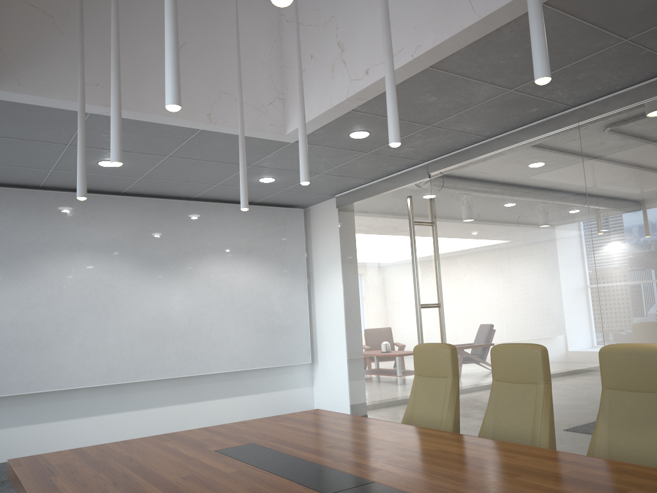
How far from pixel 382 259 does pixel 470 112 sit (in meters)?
2.86

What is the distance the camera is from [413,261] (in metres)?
6.98

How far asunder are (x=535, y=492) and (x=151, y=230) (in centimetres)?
652

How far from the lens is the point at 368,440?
136 inches

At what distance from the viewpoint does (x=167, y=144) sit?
582 cm

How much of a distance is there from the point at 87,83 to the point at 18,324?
139 inches

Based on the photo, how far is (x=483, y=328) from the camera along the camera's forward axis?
631 centimetres

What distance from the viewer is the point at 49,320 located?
696cm

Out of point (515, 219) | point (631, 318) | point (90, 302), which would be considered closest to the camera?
point (631, 318)

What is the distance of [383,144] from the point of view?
6244 mm

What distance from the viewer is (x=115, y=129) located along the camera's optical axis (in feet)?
11.2

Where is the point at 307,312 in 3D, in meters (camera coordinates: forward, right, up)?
(9.05, -0.34, -1.06)

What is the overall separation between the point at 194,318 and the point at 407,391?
10.1ft

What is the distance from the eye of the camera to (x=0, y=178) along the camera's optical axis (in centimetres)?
668

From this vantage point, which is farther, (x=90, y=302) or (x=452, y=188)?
(x=90, y=302)

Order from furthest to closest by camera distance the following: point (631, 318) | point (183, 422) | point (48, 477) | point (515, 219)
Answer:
point (183, 422)
point (515, 219)
point (631, 318)
point (48, 477)

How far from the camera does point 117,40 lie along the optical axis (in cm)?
349

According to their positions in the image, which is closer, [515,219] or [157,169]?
[515,219]

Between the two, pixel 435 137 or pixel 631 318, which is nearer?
pixel 631 318

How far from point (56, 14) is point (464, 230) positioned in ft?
15.0

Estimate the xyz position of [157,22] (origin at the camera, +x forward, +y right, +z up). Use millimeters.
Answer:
(5077, -1526, 1995)

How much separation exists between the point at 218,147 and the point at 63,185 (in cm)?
249

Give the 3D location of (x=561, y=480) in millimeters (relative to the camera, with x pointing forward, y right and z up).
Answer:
(2454, 1003, -1008)
